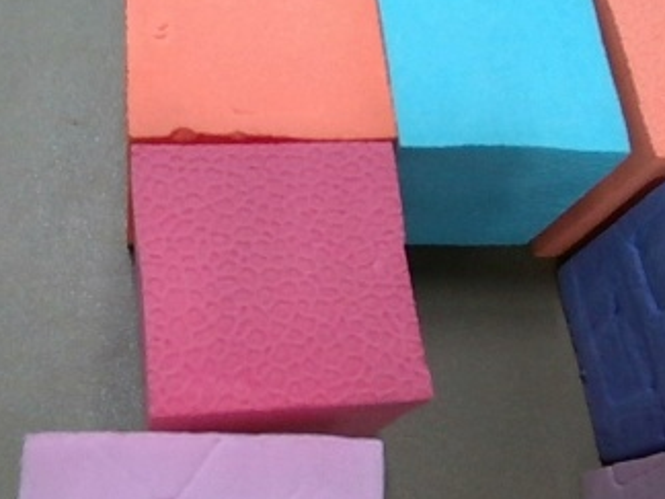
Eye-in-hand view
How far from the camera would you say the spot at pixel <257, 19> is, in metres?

0.190 metres

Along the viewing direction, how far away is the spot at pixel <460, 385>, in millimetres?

232 millimetres

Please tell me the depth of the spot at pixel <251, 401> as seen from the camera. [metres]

0.156 metres

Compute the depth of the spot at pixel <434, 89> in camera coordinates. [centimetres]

19.5 centimetres

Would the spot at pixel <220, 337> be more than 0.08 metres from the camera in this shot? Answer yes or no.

Yes

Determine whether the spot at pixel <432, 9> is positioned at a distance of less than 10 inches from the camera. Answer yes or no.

Yes

